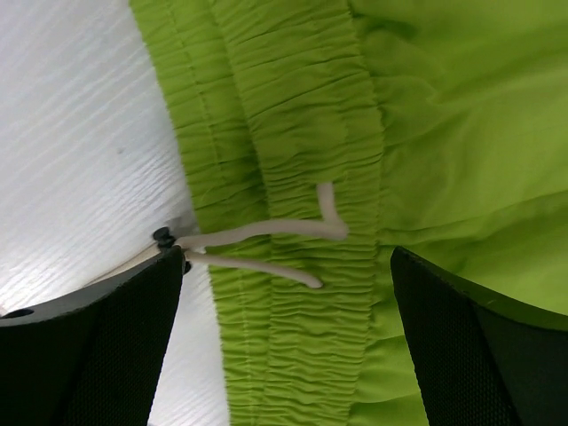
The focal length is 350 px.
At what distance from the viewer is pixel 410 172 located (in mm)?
163

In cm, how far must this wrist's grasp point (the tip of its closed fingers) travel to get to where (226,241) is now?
3.0

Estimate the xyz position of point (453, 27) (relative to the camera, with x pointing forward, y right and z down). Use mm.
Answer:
(148, 72, -78)

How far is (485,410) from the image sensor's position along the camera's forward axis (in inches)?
3.01

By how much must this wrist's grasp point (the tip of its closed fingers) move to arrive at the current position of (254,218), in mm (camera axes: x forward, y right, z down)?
(16, -15, -12)

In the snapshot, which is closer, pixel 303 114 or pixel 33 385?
pixel 33 385

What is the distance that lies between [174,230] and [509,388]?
0.491ft

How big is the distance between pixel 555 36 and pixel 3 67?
246 mm

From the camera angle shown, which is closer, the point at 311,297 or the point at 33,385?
the point at 33,385

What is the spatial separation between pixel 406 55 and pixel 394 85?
0.048 feet

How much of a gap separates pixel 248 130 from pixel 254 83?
0.020 metres

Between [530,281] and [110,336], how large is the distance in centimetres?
19.7

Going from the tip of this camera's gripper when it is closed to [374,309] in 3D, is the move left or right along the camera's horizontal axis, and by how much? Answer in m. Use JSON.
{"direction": "right", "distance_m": 0.046}

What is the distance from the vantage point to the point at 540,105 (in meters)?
0.161

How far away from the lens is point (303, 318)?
0.177 m

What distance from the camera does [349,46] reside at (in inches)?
5.53

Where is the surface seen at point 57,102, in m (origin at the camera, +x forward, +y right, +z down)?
(0.158, -0.107, -0.049)

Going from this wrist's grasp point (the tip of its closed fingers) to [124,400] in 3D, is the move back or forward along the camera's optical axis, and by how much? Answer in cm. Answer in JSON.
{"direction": "back", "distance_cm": 5.3}

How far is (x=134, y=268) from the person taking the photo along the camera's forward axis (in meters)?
0.116

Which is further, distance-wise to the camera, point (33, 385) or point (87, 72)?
point (87, 72)

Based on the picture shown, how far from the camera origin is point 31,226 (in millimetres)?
170

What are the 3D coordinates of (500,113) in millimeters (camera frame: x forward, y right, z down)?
(160, 101, -45)

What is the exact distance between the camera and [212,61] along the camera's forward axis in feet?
0.470

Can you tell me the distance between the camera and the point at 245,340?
0.184 metres
